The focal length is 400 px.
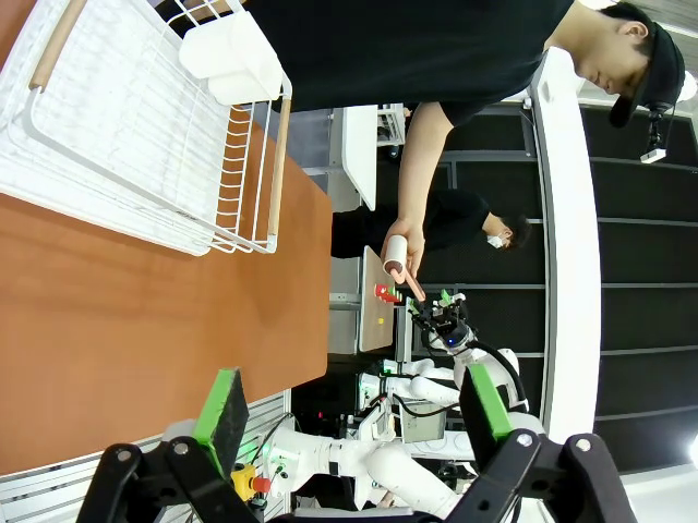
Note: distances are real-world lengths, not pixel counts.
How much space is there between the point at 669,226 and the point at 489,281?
2185 mm

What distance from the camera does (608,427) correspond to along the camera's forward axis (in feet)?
10.477

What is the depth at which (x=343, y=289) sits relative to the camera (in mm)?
2303

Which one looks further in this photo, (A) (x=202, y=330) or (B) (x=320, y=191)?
(B) (x=320, y=191)

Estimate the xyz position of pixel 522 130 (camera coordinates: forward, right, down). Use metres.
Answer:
(3.974, 1.959, -1.544)

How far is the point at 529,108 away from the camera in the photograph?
393.8cm

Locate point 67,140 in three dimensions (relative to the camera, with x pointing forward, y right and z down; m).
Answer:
(0.339, -0.308, -0.140)

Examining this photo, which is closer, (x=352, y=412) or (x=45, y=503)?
(x=45, y=503)

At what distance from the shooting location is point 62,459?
12.53 inches

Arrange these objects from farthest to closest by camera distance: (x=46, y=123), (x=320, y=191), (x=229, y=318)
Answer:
(x=320, y=191) > (x=229, y=318) > (x=46, y=123)

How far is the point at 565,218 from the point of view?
11.439 feet

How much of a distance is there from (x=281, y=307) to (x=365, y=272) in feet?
3.998

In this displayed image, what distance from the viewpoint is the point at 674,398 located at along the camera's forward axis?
2999 millimetres

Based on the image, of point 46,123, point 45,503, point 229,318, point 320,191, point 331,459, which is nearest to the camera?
point 46,123

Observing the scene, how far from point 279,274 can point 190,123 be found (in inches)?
17.45

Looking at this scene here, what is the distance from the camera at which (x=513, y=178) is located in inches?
155.23

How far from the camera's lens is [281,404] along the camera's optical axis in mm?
1128

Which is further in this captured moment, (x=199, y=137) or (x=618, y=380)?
(x=618, y=380)

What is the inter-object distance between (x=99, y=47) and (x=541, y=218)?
4166 mm

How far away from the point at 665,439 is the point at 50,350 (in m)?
4.888

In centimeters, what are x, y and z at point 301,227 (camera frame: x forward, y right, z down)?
(106.0, -12.7, -10.9)

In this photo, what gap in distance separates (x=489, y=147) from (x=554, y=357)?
7.682 ft

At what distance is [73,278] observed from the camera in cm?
36.3
